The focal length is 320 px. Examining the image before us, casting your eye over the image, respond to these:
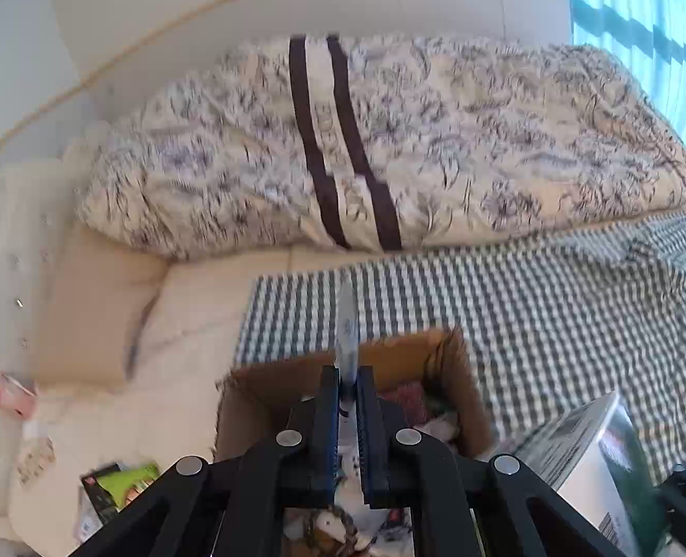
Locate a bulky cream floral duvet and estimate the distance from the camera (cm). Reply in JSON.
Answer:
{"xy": [409, 146], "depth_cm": 60.7}

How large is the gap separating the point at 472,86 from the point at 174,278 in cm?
81.7

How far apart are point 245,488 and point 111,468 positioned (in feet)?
1.625

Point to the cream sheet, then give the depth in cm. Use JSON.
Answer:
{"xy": [190, 313], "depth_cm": 57.4}

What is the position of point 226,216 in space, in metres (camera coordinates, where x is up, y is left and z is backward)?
(0.111, 0.208, -0.540)

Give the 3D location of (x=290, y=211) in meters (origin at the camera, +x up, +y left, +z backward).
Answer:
(0.110, 0.086, -0.514)

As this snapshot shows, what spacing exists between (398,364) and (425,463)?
23.3 cm

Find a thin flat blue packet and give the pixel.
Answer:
(347, 334)

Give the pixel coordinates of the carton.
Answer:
(602, 464)

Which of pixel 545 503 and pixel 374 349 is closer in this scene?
pixel 545 503

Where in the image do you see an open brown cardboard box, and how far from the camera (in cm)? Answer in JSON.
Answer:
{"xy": [247, 407], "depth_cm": 29.1}

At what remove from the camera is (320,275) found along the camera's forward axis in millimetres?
546

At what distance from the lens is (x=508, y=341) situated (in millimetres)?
393

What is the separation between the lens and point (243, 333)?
0.488 m

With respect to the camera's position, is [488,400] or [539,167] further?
[539,167]

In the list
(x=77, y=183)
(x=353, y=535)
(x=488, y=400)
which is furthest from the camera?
(x=77, y=183)

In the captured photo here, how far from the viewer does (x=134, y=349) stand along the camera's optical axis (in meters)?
0.540

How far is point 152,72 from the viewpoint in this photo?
930 millimetres

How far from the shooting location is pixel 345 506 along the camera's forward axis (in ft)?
0.825

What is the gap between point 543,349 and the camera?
1.206 ft

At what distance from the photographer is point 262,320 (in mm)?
501

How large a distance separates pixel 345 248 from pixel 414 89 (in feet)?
1.355

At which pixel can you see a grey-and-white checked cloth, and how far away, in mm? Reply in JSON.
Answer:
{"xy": [565, 302], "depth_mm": 403}
